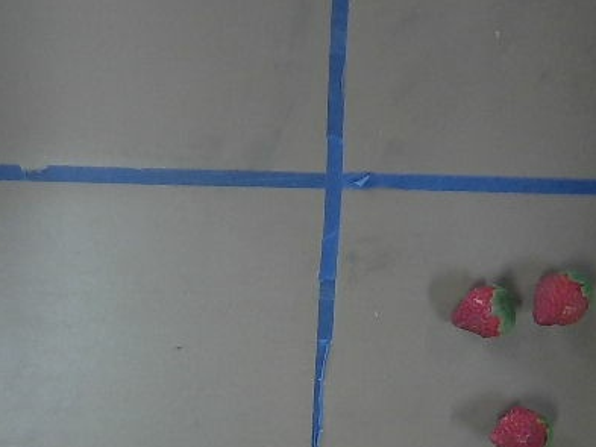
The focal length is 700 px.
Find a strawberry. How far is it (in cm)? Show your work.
Pixel: (523, 434)
Edge pixels: (500, 421), (546, 444)
Span in pixels = √((546 − 500)² + (444 − 421)²) = 51 px
Physical span ≈ 3.0 cm
Distance from the camera = focal length × physical span / span in pixels = 700 × 3.0 / 51 = 41.2 cm
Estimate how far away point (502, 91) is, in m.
0.42
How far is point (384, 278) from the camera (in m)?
0.44
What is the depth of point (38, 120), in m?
0.41
